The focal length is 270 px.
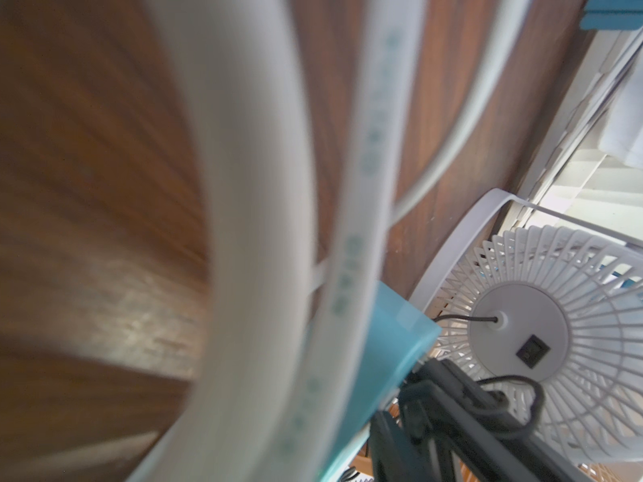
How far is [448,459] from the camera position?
0.092m

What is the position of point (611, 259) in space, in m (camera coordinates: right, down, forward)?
(0.196, 0.012, 0.192)

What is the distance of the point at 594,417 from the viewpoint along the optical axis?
0.539 ft

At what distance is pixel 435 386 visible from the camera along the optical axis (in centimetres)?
10.6

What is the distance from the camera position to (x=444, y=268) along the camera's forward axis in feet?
0.768

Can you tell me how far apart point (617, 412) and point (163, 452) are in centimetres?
23.5

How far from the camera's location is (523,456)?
0.310 ft

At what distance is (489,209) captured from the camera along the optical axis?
9.95 inches

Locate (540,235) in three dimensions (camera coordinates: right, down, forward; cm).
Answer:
(17.4, -0.4, 22.3)

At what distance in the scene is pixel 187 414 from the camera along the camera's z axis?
0.077m

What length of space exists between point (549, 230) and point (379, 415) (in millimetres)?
206

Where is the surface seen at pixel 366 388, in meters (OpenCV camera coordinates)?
(0.017, 0.054, 0.104)

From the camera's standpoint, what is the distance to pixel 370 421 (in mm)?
108

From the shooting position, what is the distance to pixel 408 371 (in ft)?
0.378
